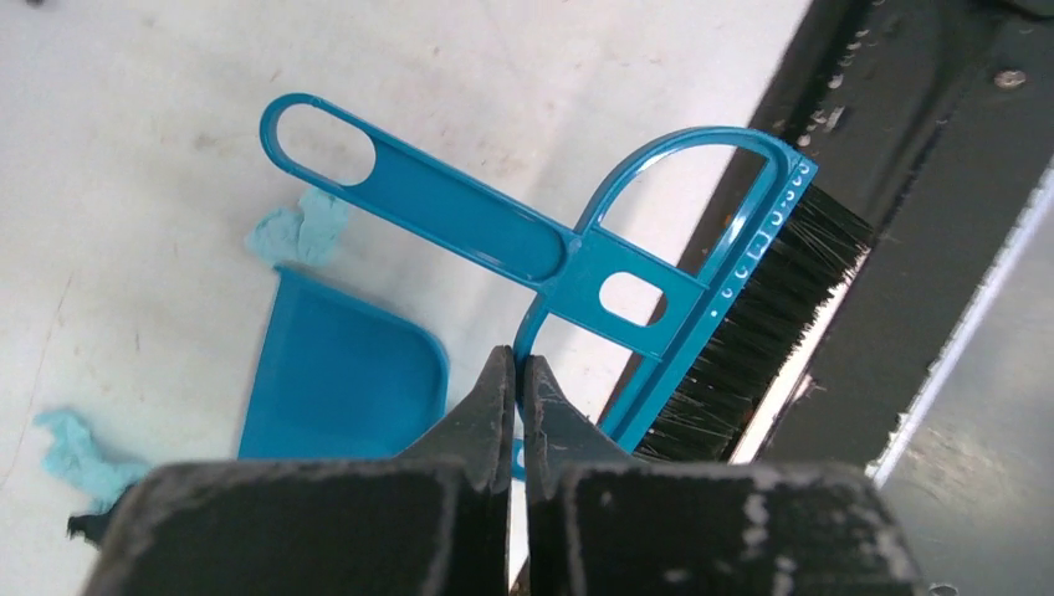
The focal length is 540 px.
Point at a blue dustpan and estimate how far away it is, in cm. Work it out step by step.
Pixel: (349, 388)
Edges: (258, 361), (444, 401)
Span in the image = √((444 - 258)² + (401 - 361)²) = 190 px
Actual span ≈ 10.9 cm
Depth = focal length · actual span / span in the image = 540 · 10.9 / 190 = 31.0 cm
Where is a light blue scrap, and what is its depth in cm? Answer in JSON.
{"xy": [75, 462], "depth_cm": 30.3}
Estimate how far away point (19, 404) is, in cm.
31.7
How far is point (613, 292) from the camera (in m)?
0.293
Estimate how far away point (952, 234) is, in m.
0.277
